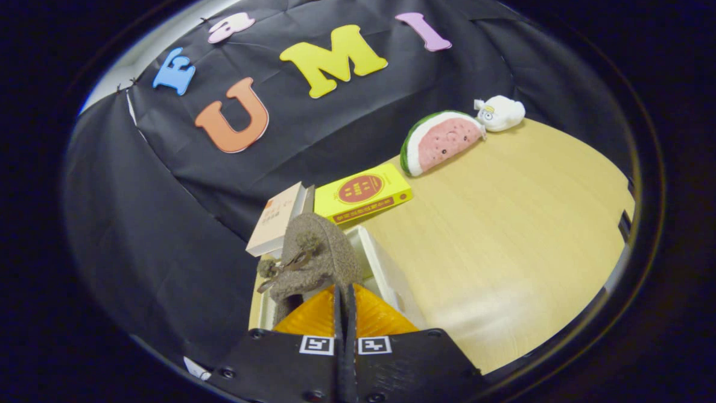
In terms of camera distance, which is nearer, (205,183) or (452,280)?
(452,280)

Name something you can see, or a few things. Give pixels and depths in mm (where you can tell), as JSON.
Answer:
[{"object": "white storage box", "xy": [383, 268], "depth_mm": 218}, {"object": "table", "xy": [503, 232], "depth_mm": 292}, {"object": "fuzzy brown shoe", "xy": [316, 259]}]

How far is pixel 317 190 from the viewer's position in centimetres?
59.6

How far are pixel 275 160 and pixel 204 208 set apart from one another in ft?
1.66

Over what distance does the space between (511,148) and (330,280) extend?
63.5 cm

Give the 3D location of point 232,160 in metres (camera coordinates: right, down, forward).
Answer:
(-0.557, -0.210, 0.715)

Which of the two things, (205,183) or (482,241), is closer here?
(482,241)

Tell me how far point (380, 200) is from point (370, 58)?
0.66 meters

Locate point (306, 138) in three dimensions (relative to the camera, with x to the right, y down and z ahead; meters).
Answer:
(-0.205, -0.291, 0.725)

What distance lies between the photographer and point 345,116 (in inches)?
27.48

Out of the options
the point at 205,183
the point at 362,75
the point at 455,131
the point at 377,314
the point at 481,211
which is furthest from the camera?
the point at 205,183

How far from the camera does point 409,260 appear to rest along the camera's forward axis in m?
0.36

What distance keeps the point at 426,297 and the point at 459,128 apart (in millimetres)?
500

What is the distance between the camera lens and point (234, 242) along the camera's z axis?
87.6cm

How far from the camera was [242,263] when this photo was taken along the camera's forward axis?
862mm

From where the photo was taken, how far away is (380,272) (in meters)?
0.20

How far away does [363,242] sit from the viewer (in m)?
0.25

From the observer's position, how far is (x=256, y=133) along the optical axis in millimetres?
680
